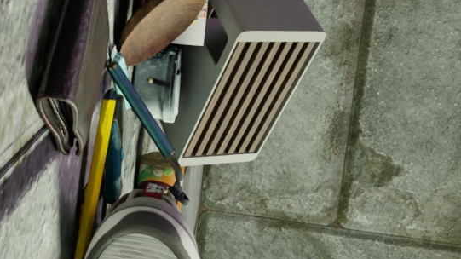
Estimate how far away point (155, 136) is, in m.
0.697
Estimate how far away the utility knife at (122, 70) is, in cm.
75.8
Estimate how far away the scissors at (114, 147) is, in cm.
75.8
